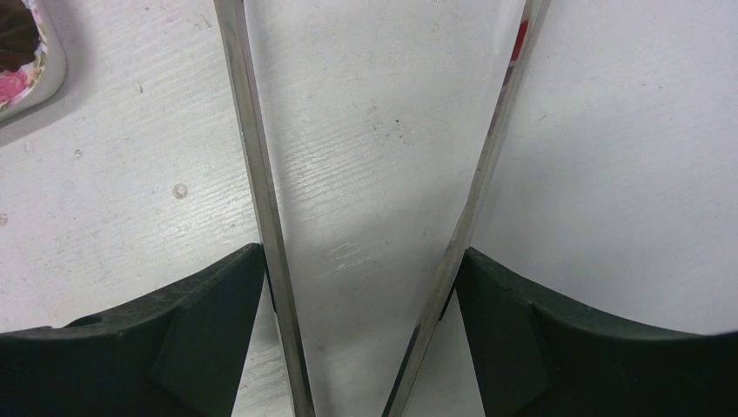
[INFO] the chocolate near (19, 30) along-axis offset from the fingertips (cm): 6.7
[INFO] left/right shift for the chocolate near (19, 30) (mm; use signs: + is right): -134
